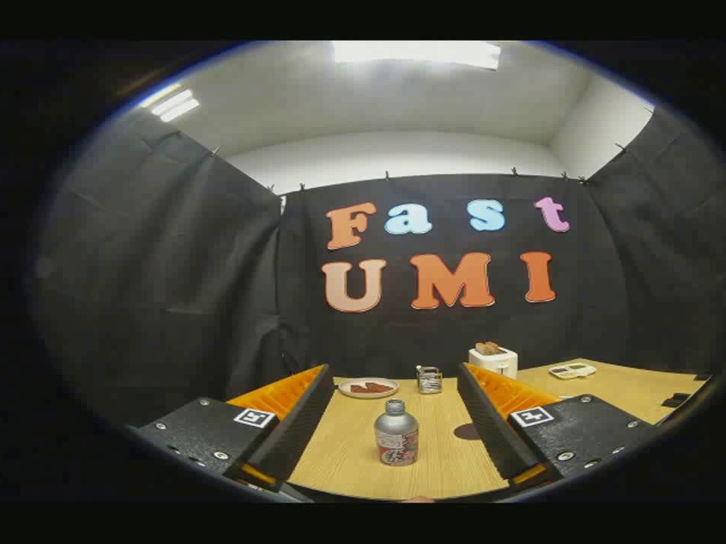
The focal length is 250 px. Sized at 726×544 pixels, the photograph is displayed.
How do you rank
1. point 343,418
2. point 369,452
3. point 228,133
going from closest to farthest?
point 369,452 < point 343,418 < point 228,133

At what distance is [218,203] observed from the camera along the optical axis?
0.991 metres

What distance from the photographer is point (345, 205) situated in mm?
1299

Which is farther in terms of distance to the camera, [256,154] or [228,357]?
[256,154]

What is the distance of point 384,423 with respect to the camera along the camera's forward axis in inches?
12.49

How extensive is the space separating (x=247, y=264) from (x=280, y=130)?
1.566 m

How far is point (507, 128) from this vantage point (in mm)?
1557

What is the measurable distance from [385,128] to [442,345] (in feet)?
6.483

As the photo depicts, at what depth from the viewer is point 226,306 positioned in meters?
0.994

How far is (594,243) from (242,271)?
5.745 ft

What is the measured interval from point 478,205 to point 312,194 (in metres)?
0.933

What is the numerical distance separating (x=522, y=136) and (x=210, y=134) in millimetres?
2927

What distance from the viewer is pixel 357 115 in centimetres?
167.5

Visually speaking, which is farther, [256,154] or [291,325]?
[256,154]

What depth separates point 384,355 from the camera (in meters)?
1.041

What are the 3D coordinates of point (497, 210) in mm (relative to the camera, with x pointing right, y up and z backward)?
(629, 347, -1024)

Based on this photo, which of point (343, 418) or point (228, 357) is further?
point (228, 357)

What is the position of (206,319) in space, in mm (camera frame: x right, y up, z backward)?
(-670, -220, -877)

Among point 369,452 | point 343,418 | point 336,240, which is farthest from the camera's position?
point 336,240

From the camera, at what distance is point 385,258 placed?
1.148 metres

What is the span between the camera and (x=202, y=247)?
35.67 inches

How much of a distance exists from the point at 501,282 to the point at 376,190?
829 mm

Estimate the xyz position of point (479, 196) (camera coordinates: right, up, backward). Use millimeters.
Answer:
(564, 439, -1071)
